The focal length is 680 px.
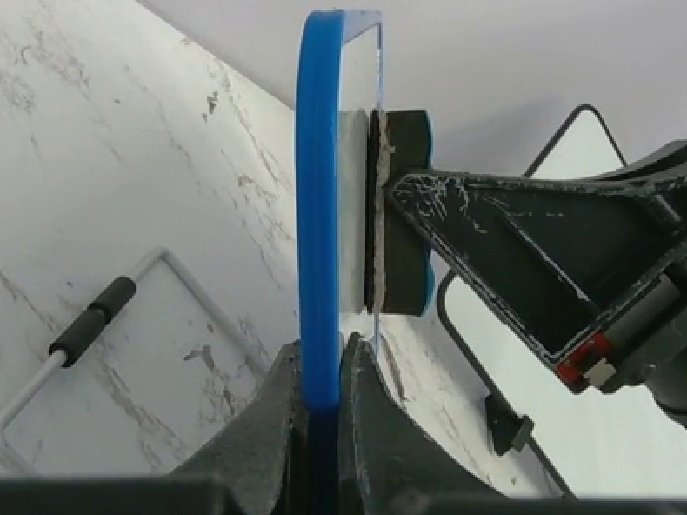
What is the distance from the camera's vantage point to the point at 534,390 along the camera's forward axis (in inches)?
23.11

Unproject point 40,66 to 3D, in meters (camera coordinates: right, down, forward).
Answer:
(-0.143, -0.090, 0.319)

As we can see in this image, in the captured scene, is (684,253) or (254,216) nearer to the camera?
(684,253)

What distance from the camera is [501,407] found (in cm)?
57.9

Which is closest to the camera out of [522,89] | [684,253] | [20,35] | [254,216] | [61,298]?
[684,253]

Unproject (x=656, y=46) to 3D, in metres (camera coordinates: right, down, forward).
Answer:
(0.304, -0.205, 0.667)

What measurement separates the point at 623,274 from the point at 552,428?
40.7 cm

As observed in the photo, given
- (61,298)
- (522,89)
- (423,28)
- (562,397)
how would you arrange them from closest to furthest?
(61,298), (423,28), (562,397), (522,89)

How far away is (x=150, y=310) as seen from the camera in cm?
30.2

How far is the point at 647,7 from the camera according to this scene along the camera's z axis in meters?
0.61

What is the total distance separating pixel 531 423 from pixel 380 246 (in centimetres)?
38.7

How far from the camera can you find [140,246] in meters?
0.32

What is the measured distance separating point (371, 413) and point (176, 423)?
0.653 feet

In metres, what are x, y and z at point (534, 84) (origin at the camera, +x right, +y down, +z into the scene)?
(0.183, -0.166, 0.659)

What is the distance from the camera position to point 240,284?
0.37 meters

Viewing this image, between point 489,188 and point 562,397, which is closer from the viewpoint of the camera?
point 489,188

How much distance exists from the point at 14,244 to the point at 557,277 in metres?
0.20

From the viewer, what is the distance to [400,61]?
57.3 cm

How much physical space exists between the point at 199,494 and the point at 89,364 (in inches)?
9.42

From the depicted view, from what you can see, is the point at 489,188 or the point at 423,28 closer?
the point at 489,188

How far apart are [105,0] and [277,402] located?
36.4 centimetres

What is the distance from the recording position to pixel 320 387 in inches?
4.26

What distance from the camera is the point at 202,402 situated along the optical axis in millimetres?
301
